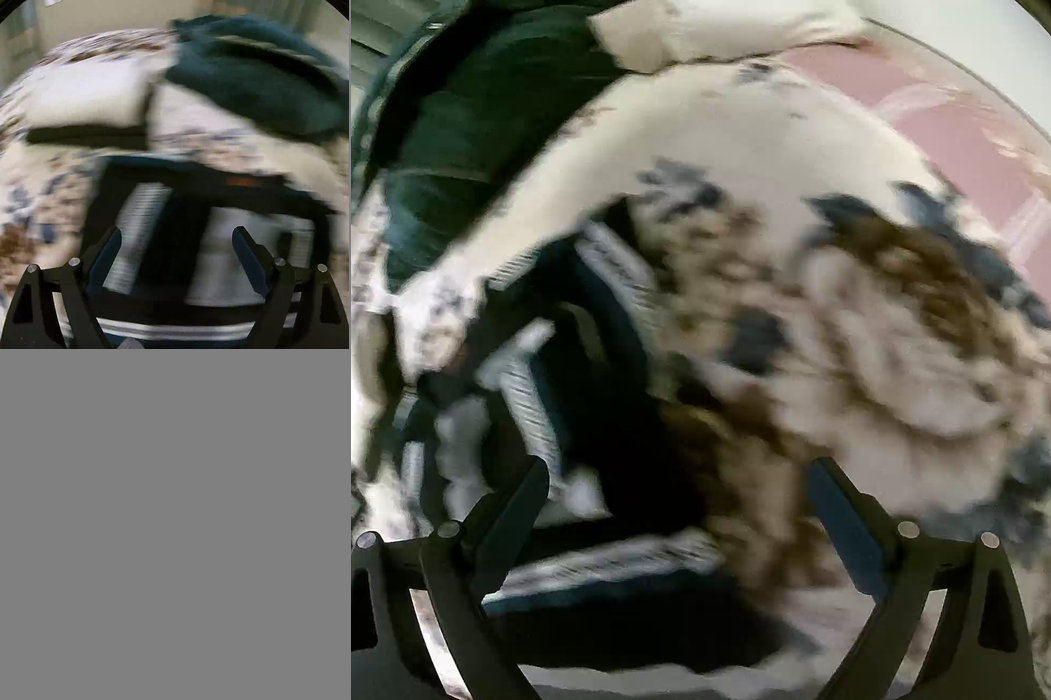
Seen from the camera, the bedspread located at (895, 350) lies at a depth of 190 millimetres.
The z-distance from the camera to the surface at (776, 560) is 180 millimetres.
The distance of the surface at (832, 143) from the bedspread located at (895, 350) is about 179 millimetres.
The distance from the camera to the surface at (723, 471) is 210 millimetres.
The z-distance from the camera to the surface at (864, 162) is 215 millimetres.
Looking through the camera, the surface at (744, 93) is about 259 millimetres away.
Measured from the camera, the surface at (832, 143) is 225 millimetres away.
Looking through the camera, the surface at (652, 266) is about 256 millimetres away.
